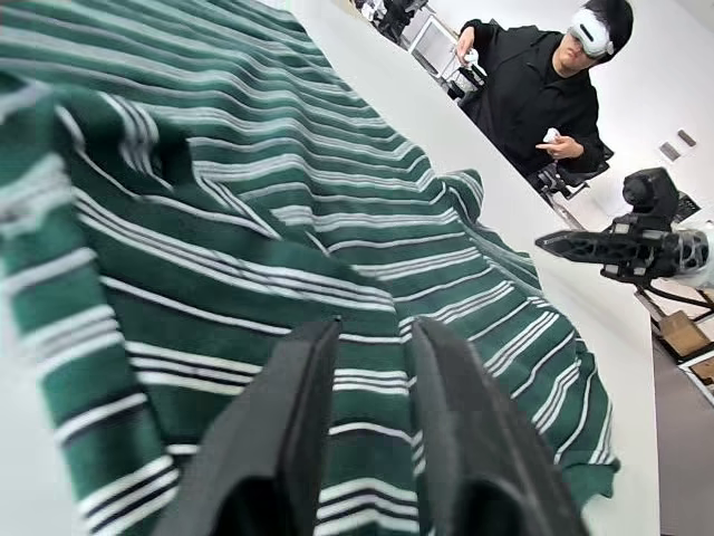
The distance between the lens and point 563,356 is 29 centimeters.
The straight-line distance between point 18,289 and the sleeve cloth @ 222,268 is 6 centimeters.
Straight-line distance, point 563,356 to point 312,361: 28 centimeters.
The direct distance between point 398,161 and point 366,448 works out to 29 centimeters.
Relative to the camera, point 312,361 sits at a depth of 7 centimeters.
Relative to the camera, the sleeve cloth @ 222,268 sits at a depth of 15 centimeters.
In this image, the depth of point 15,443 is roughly 9 centimeters.
